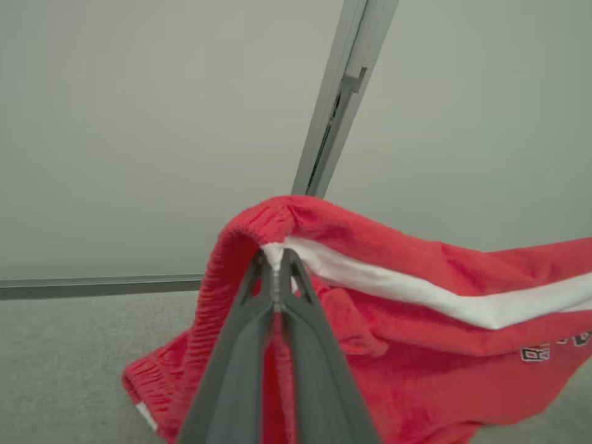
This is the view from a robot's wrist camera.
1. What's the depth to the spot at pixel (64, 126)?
331 mm
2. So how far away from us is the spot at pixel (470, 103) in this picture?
477 mm
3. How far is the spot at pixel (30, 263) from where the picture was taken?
409 mm
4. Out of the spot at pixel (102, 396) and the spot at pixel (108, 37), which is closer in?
the spot at pixel (102, 396)
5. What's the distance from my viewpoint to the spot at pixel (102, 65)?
311 mm
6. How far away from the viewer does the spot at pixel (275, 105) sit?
395 mm
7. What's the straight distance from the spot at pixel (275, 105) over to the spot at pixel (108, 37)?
192 mm
